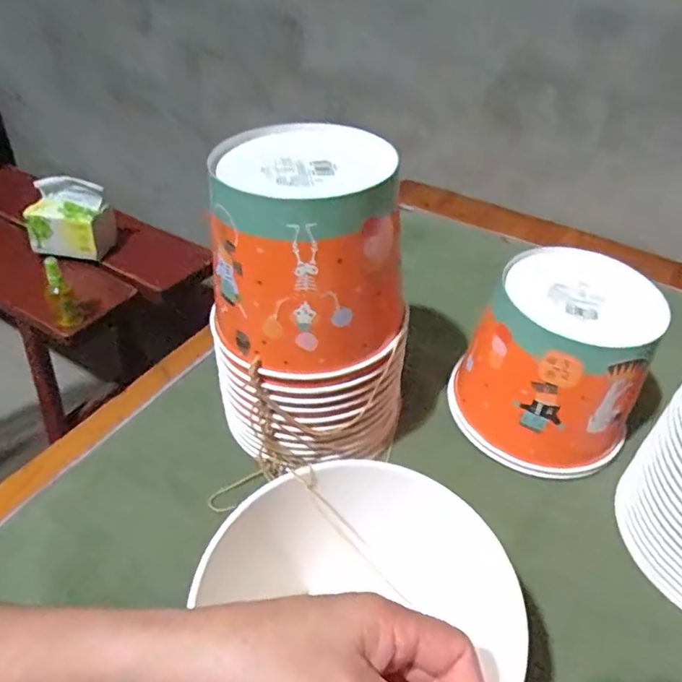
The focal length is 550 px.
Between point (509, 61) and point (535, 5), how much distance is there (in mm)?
70

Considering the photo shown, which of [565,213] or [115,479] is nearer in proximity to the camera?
[115,479]

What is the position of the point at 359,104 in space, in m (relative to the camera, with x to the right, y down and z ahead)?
(0.030, -0.388, 0.908)

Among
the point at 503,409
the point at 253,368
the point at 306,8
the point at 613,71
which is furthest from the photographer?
the point at 306,8

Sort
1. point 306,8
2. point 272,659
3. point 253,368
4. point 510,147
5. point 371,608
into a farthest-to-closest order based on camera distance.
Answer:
point 306,8
point 510,147
point 253,368
point 371,608
point 272,659

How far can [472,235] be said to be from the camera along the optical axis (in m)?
0.81

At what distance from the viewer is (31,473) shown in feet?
1.64

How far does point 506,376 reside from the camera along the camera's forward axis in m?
0.46

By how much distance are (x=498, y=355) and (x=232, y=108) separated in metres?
0.94

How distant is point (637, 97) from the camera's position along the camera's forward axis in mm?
698

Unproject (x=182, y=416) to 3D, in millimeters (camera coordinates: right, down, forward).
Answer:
(-158, 75, 552)

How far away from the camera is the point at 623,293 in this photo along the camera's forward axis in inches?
18.43

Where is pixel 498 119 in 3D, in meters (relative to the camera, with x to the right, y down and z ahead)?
(0.225, -0.316, 0.789)

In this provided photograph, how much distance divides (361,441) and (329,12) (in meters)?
0.71

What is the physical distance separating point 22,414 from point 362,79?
1.16 m

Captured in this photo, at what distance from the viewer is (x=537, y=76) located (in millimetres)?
739

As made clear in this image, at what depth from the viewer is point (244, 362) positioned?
43.4 centimetres

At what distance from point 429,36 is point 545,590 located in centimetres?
74.6

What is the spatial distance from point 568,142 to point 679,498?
517 millimetres

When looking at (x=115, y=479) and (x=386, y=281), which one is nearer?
(x=386, y=281)

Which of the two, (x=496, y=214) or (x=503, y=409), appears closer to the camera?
(x=503, y=409)

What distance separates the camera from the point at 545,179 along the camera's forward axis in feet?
2.58

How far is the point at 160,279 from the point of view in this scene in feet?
4.13
